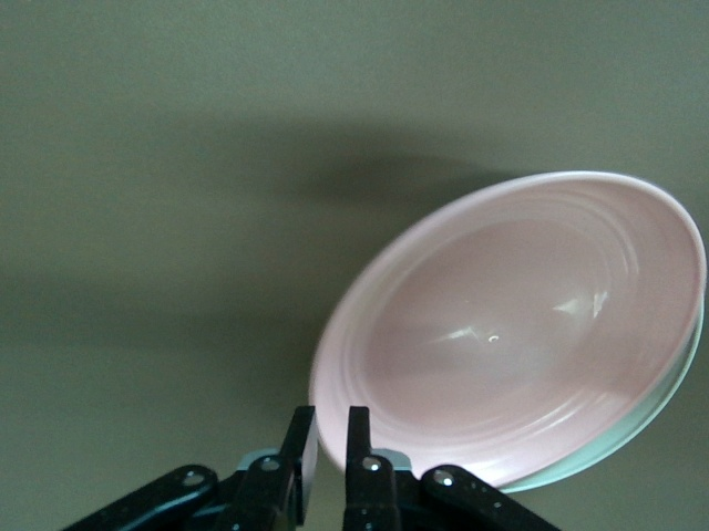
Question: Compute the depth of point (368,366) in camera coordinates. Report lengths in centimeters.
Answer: Close to 17.5 centimeters.

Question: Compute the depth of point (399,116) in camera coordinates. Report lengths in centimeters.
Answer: Close to 19.3 centimeters.

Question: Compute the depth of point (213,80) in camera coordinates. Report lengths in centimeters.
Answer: Close to 18.1 centimeters.

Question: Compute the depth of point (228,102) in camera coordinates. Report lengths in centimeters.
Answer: Close to 18.5 centimeters.

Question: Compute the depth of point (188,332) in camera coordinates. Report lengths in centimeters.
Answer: Close to 22.9 centimeters.

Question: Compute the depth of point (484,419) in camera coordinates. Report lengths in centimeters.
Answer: Close to 19.1 centimeters.

